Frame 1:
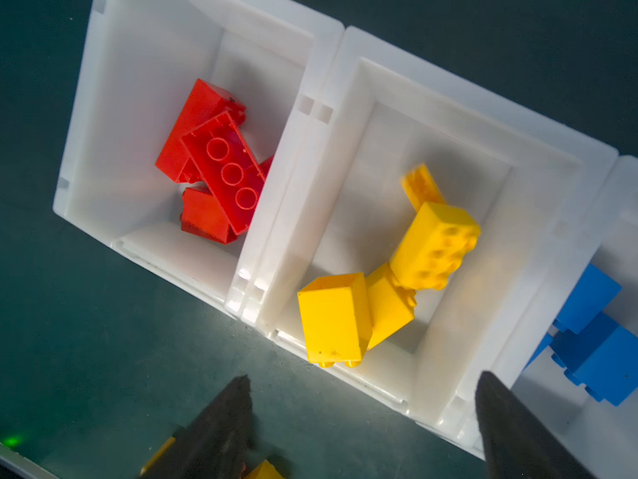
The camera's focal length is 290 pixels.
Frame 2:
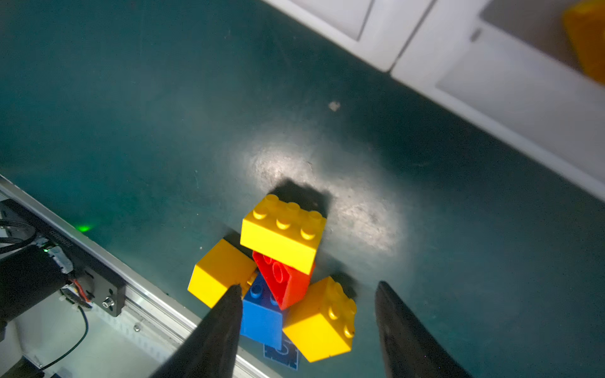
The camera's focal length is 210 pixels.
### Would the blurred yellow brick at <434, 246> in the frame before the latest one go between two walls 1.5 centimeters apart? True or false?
false

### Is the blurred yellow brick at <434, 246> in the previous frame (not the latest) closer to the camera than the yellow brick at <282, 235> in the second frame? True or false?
false

